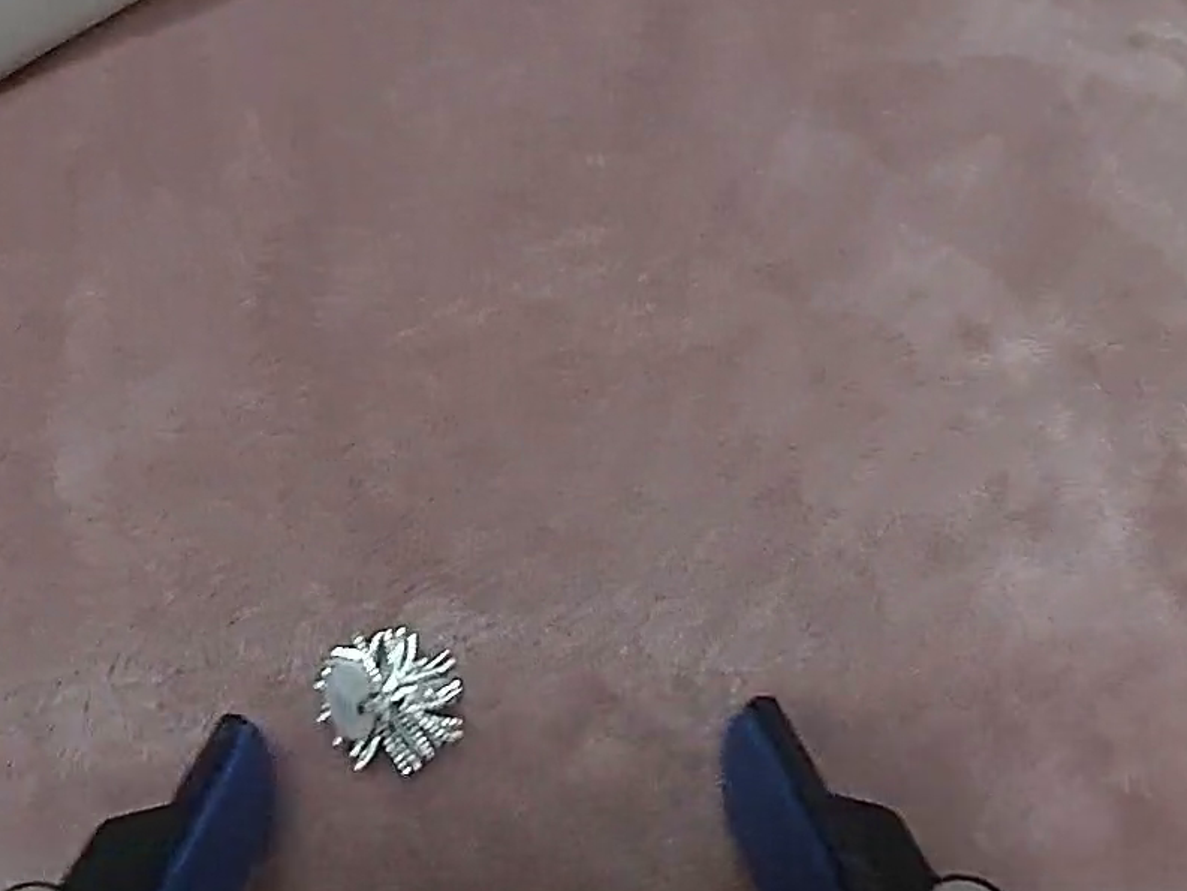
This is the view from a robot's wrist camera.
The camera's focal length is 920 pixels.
When the silver spiky brooch is dragged toward the photo's centre, which side of it leads, right or left?
Answer: right
Someone sharing the camera's viewpoint is told to glance toward the silver spiky brooch. With 12 o'clock straight ahead, should they glance nearer 9 o'clock or 3 o'clock?
Answer: 9 o'clock
